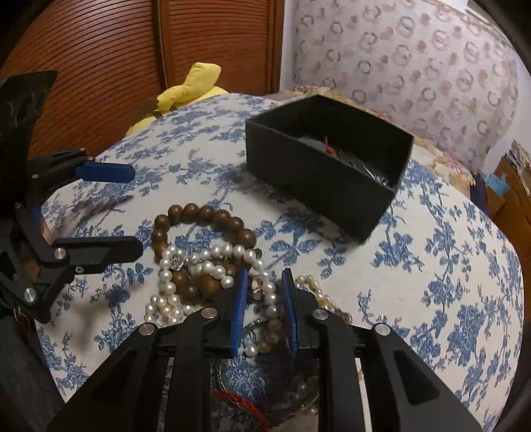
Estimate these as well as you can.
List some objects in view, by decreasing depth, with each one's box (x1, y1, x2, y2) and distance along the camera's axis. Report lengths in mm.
yellow plush toy: [126, 62, 227, 136]; 503 mm
black open box: [246, 95, 413, 242]; 133 mm

